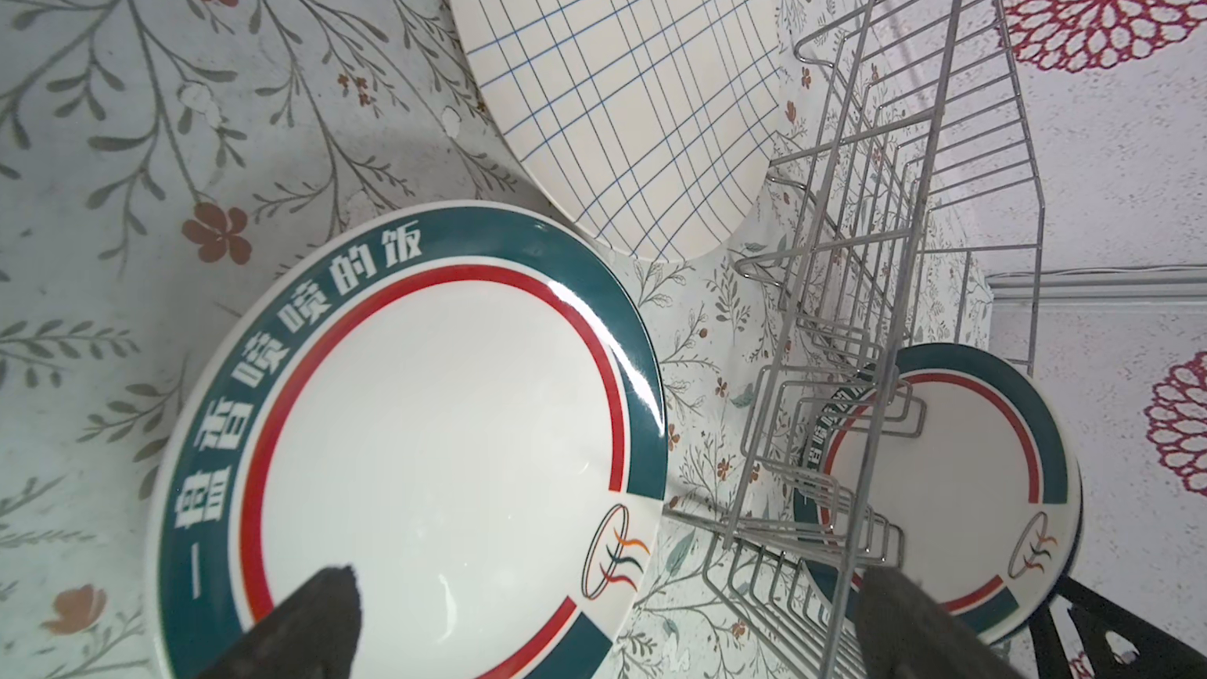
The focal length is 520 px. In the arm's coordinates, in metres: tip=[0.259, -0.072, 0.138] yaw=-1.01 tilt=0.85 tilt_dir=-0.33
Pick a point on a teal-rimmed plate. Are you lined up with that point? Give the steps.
Teal-rimmed plate: at (421, 449)
Where the gripper would land, going straight down: (372, 462)
Gap right in the image ≈ 0.019 m
Gap up in the image ≈ 0.001 m
Image right, in the arm's axes = (cos(yaw), sin(yaw)) = (cos(-1.01), sin(-1.01)) = (0.532, -0.847)
Image up, in the arm's axes = (-sin(yaw), cos(yaw)) = (0.847, 0.532)
Move = gap right · image right + gap up · image up = 0.019 · (0.532, -0.847) + 0.001 · (0.847, 0.532) = (0.011, -0.016) m
New position = tip + move = (0.259, -0.072) + (0.011, -0.016) = (0.270, -0.088) m
Length of the move = √(0.011² + (-0.016)²) = 0.019 m
Lined up (within 0.02 m)? 0.019 < 0.02, so yes
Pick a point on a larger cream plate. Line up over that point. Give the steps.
Larger cream plate: at (617, 34)
Where the gripper would land, going straight down: (372, 462)
Gap right in the image ≈ 0.125 m
Gap up in the image ≈ 0.187 m
Image right, in the arm's axes = (cos(yaw), sin(yaw)) = (cos(-1.01), sin(-1.01)) = (0.532, -0.847)
Image up, in the arm's axes = (-sin(yaw), cos(yaw)) = (0.847, 0.532)
Move = gap right · image right + gap up · image up = 0.125 · (0.532, -0.847) + 0.187 · (0.847, 0.532) = (0.225, -0.006) m
New position = tip + move = (0.259, -0.072) + (0.225, -0.006) = (0.484, -0.078) m
Length of the move = √(0.225² + (-0.006)²) = 0.225 m
Lined up already (within 0.02 m)? 0.225 ≥ 0.02, so no
